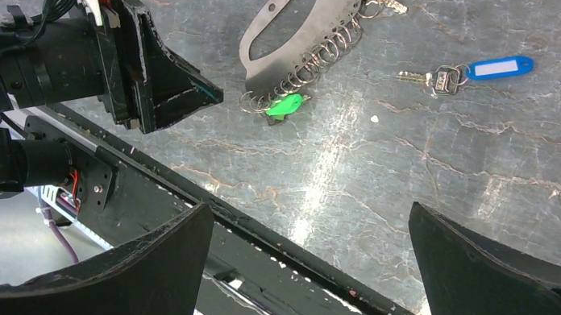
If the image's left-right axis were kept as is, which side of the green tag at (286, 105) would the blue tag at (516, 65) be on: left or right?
right
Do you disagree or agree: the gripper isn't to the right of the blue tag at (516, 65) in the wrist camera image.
agree
